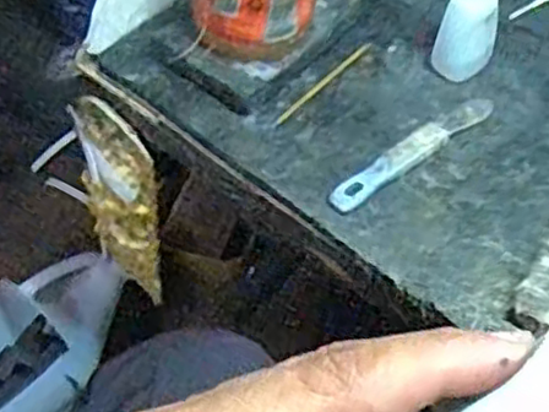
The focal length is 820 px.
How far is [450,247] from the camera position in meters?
0.48

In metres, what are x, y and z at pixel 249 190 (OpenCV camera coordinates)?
(-0.016, -0.010, 0.519)

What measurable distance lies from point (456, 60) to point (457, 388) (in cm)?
39.7

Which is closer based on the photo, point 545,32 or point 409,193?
point 409,193

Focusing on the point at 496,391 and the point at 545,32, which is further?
the point at 545,32

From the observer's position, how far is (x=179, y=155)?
0.56 m

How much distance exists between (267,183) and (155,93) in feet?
0.35

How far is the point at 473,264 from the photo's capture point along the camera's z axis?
0.47 m

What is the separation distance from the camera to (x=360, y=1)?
59.4cm

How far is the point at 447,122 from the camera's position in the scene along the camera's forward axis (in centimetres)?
53.4

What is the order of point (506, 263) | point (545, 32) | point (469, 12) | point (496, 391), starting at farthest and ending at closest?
point (545, 32) > point (469, 12) > point (506, 263) > point (496, 391)

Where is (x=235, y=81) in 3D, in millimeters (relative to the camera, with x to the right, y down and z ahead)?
(-25, -80, 530)

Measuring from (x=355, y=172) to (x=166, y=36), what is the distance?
161mm

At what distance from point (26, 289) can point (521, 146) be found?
1.861 ft

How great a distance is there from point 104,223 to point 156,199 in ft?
0.22

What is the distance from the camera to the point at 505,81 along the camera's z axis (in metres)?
0.55

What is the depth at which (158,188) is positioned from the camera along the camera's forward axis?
60.9 cm

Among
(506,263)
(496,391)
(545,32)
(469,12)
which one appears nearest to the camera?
(496,391)

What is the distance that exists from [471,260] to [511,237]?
0.03m

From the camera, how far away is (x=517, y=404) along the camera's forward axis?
0.574ft

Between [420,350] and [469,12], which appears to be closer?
[420,350]

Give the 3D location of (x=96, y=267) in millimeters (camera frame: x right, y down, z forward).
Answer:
(-198, 69, 933)

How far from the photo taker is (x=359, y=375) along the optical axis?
17.1cm
